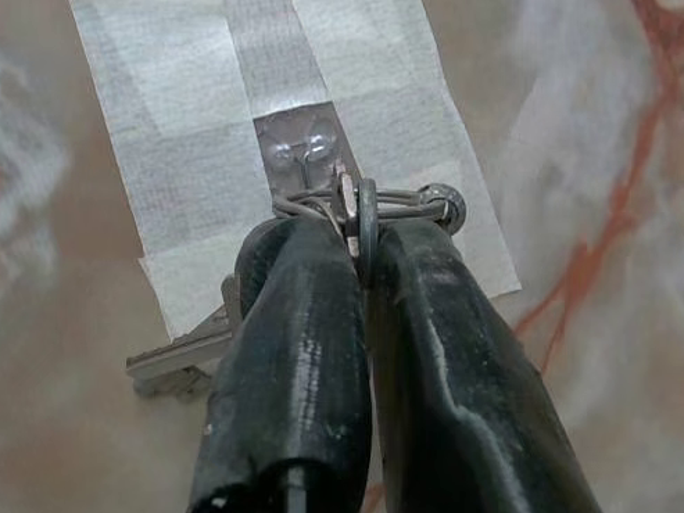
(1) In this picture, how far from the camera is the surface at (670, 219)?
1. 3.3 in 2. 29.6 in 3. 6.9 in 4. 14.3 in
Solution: 3
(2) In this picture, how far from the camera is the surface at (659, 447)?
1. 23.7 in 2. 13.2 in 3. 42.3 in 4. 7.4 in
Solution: 4
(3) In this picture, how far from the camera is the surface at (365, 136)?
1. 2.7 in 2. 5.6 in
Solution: 2
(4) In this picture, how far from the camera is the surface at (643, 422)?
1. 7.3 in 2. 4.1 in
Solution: 1
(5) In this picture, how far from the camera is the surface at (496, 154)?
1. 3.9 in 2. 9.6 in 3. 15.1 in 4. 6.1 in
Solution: 4
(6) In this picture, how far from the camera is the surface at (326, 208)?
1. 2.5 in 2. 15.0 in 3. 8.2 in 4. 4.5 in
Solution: 4
